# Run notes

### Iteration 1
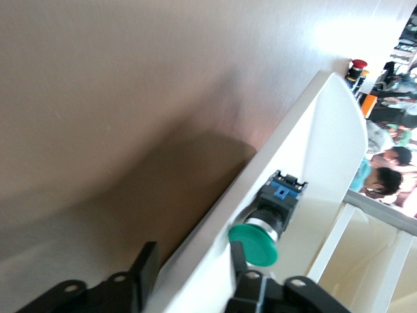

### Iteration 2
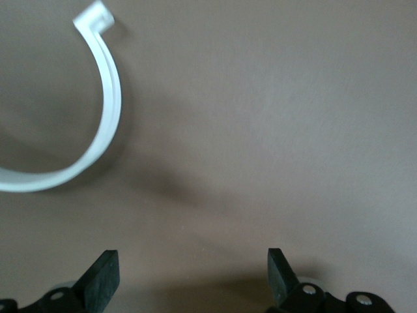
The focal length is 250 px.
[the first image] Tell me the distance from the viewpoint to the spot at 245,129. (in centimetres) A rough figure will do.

33 centimetres

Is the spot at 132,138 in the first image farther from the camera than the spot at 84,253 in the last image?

no

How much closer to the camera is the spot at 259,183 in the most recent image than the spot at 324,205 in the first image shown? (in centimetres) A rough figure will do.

11 centimetres

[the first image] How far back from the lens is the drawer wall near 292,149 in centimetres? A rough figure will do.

26 centimetres

